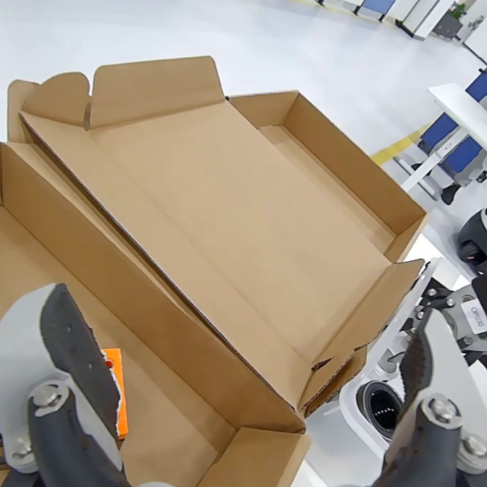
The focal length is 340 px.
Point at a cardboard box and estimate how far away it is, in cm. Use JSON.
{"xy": [250, 203], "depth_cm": 36.1}
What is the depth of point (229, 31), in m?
2.777
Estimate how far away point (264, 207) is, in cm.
36.8
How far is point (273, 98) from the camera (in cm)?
54.9
